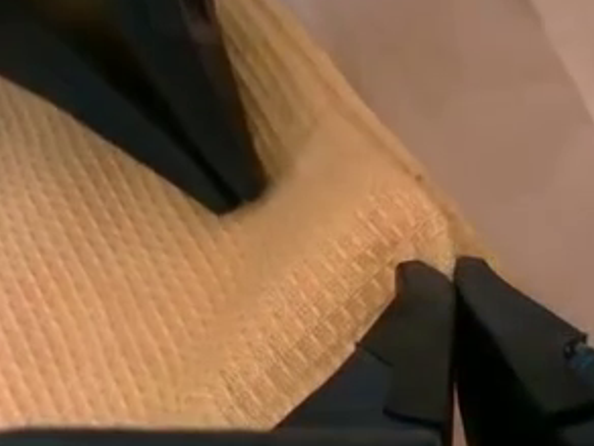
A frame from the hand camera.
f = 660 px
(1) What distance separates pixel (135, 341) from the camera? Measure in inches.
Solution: 6.0in.
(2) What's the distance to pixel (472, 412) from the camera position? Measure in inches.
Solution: 3.6in.
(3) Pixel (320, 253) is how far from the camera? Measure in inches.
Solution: 5.2in.
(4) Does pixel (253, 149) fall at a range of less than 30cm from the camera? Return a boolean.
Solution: True
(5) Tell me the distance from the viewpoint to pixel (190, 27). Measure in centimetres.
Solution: 13.8cm.
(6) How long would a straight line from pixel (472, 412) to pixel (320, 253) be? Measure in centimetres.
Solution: 4.9cm.
